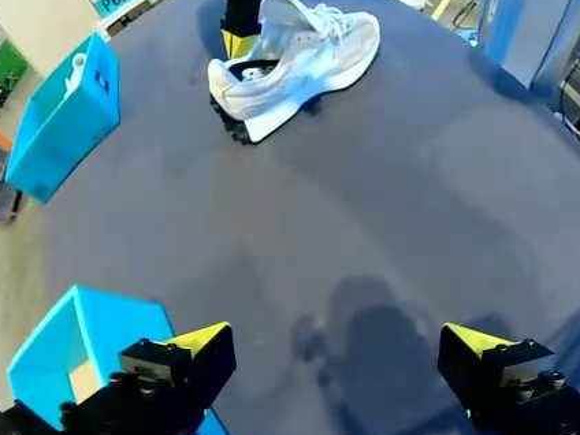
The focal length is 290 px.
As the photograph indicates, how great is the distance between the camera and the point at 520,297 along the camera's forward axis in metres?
0.23

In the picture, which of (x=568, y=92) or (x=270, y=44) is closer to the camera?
(x=270, y=44)

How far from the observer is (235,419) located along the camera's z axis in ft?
0.89

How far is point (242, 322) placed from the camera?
1.021 feet

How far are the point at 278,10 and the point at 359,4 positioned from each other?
0.29 m

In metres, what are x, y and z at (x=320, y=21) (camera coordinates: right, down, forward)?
(0.030, -0.263, 0.322)

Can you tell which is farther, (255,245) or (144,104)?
(144,104)

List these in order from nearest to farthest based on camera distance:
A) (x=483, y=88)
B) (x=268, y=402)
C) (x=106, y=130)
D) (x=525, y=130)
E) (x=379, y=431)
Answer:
(x=379, y=431) → (x=268, y=402) → (x=525, y=130) → (x=483, y=88) → (x=106, y=130)

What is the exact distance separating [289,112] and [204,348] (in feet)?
1.16

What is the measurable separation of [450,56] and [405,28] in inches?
4.37

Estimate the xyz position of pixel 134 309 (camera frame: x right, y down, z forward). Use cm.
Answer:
(-18.3, 10.4, 28.9)

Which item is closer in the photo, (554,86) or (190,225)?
(190,225)

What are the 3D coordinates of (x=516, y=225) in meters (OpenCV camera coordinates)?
(0.262, 0.009, 0.262)

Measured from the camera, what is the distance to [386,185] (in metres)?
0.32

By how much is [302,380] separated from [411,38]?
1.779 feet

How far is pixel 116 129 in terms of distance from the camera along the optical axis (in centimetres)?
51.8

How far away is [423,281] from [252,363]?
0.680 feet

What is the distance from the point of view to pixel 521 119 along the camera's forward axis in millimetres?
302

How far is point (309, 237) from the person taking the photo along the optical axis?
32.6 cm

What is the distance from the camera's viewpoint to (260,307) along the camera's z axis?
31.2 centimetres

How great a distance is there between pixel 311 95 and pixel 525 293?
0.38 meters

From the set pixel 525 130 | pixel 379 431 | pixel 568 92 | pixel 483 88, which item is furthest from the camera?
pixel 568 92

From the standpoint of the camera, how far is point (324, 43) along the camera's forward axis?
32.6 centimetres
